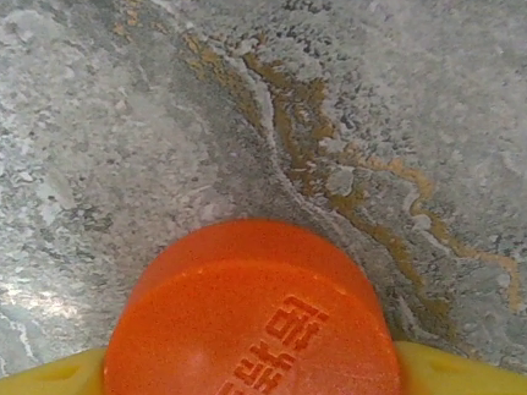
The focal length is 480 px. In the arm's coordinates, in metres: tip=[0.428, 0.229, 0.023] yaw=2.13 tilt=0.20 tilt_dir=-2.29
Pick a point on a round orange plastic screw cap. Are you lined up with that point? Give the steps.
Round orange plastic screw cap: at (252, 363)
Spot straight below the gripper: (252, 368)
Gap right in the picture ≈ 0.001 m
Gap up in the picture ≈ 0.010 m
Picture right, in the arm's axes = (cos(yaw), sin(yaw)) = (cos(2.13), sin(2.13)) = (-0.531, 0.848)
Picture up, in the arm's axes = (-sin(yaw), cos(yaw)) = (-0.848, -0.531)
Move = gap right * picture right + gap up * picture up = 0.001 * (-0.531, 0.848) + 0.010 * (-0.848, -0.531) = (-0.009, -0.004) m
Goal = tip + move = (0.428, 0.229) + (-0.009, -0.004) = (0.419, 0.225) m
Length of the move = sqrt((-0.009)^2 + (-0.004)^2) = 0.010 m
Lined up (within 0.02 m)? 0.010 < 0.02, so yes
